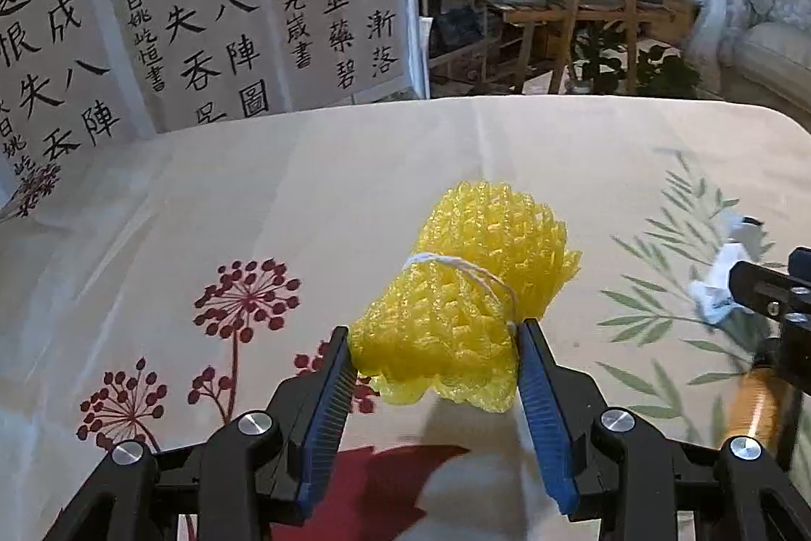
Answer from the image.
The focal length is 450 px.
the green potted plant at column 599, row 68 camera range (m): 1.245
